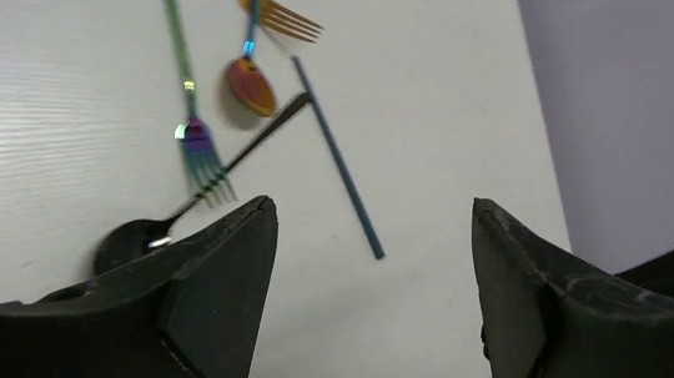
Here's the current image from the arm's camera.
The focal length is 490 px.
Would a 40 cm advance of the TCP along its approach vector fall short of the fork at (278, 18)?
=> no
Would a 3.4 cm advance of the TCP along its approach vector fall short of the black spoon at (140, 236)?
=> yes
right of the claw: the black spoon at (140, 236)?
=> no
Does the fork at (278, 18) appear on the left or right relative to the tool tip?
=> left
